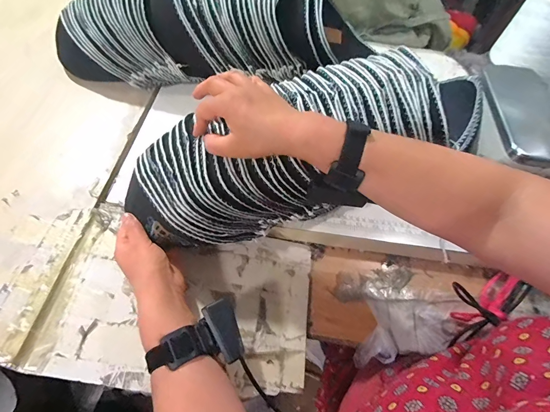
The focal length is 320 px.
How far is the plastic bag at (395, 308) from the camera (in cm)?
46.6
